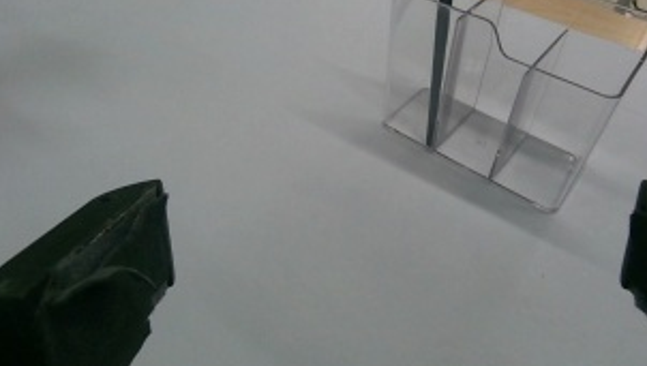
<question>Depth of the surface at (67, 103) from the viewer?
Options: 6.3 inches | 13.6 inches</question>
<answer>13.6 inches</answer>
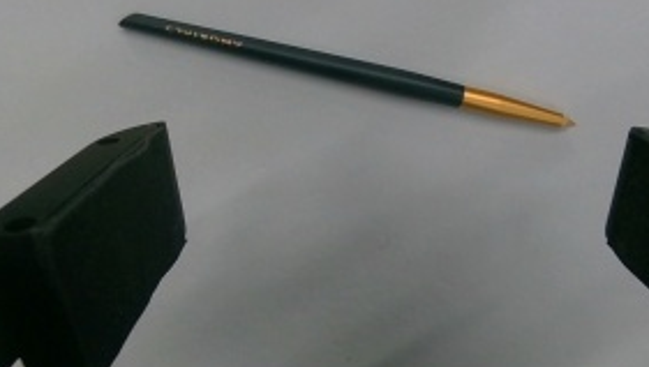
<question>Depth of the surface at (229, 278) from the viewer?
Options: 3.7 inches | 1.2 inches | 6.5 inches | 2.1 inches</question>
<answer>6.5 inches</answer>
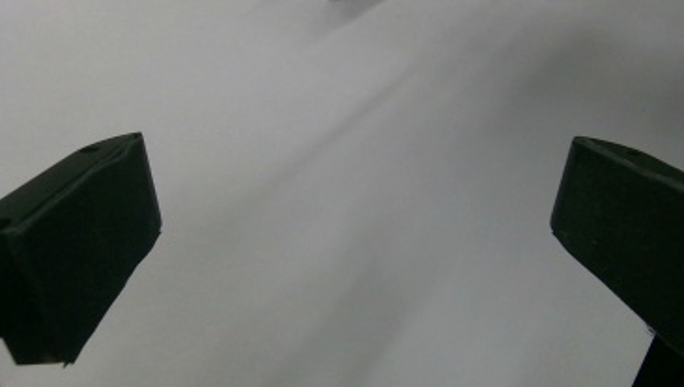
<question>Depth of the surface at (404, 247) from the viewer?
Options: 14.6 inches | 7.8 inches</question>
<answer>7.8 inches</answer>
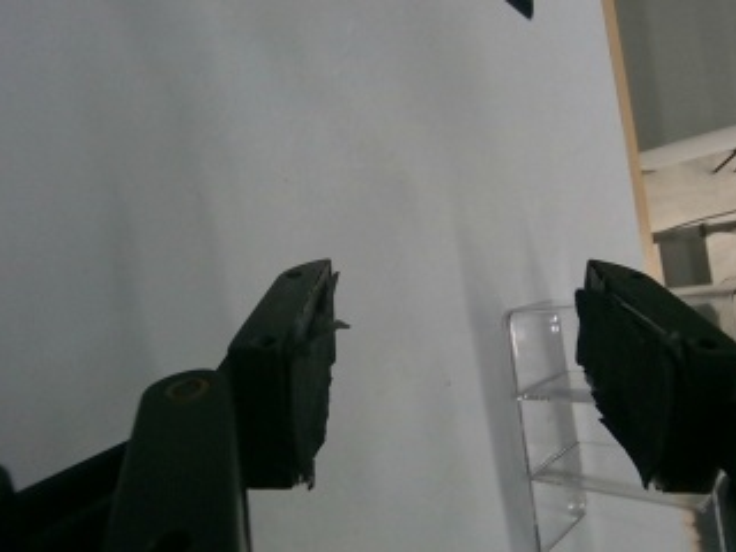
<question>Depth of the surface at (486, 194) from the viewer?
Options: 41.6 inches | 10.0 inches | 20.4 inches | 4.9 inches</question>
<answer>10.0 inches</answer>
